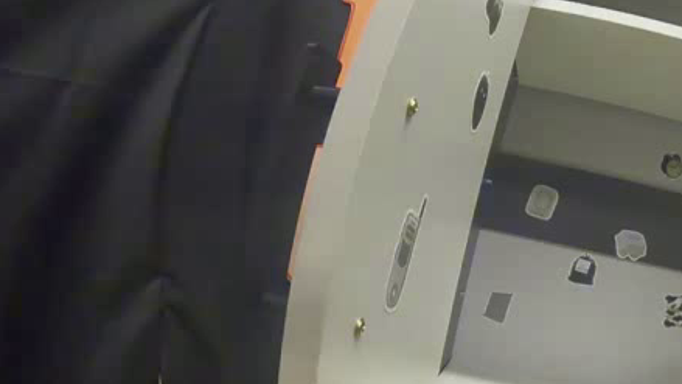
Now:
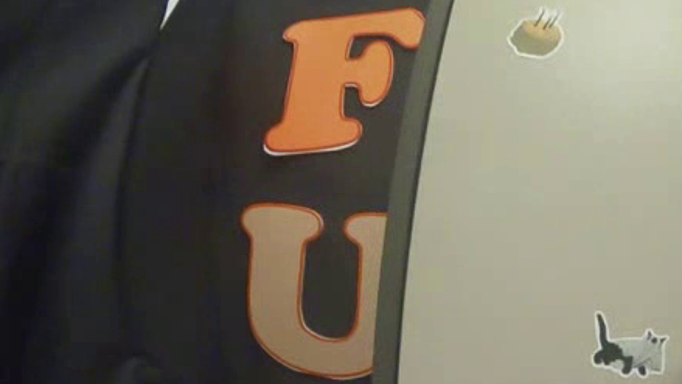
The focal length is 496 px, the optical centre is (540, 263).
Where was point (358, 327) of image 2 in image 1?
hidden
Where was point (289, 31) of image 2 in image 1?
out of view
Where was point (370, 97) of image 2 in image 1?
hidden
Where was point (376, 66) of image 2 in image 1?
hidden
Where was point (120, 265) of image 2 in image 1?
[157, 194]
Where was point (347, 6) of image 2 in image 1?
out of view
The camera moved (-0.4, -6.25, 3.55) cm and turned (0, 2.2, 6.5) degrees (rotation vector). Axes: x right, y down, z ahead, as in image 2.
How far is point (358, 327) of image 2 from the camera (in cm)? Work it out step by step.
Same point in image 1: hidden, so can't triangulate
Depth ~ 75.0 cm
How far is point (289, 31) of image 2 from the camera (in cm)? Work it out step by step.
Same point in image 1: out of view, so can't triangulate
Depth ~ 76.7 cm
